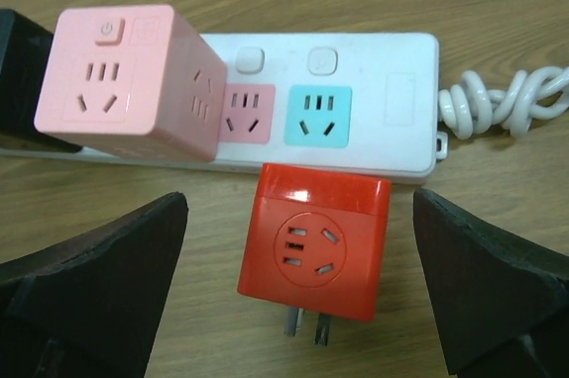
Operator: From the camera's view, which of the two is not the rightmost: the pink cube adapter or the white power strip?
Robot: the pink cube adapter
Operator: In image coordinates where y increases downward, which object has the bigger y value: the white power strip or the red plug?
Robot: the red plug
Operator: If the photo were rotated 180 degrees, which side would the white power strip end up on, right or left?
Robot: left
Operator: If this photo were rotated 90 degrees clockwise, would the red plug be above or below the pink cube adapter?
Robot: below
